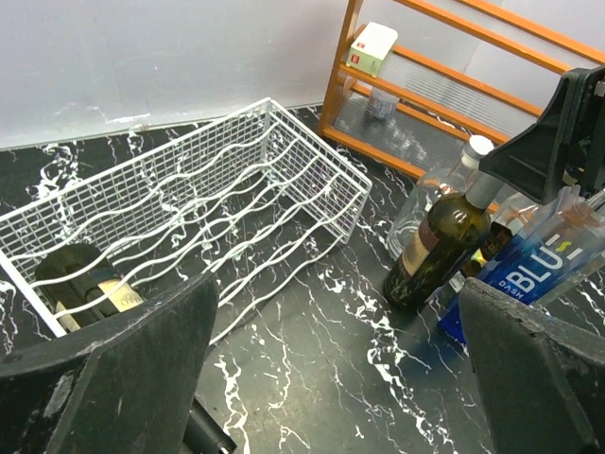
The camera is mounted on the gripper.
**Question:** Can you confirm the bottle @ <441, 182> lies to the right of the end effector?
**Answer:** Yes

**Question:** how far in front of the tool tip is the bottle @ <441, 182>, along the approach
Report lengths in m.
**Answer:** 0.317

